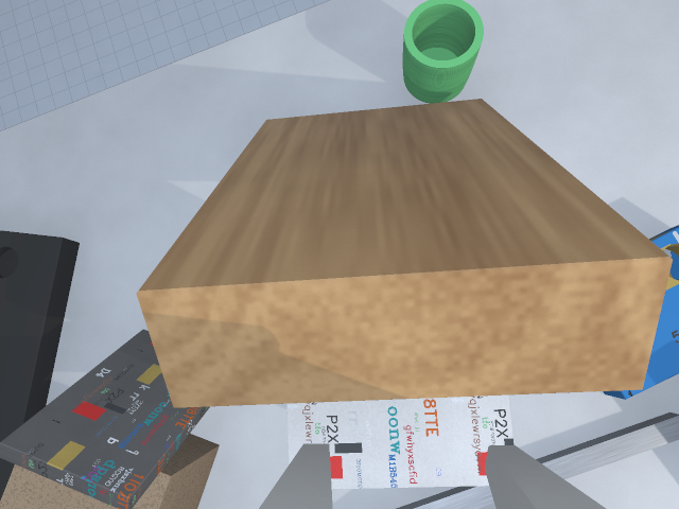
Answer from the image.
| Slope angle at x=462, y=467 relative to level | 0 degrees |
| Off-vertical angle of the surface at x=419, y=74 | 1 degree |
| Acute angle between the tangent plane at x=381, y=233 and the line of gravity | 37 degrees |
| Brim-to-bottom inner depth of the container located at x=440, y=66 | 41 mm |
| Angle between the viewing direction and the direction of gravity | 11 degrees |
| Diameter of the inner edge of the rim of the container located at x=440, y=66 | 35 mm |
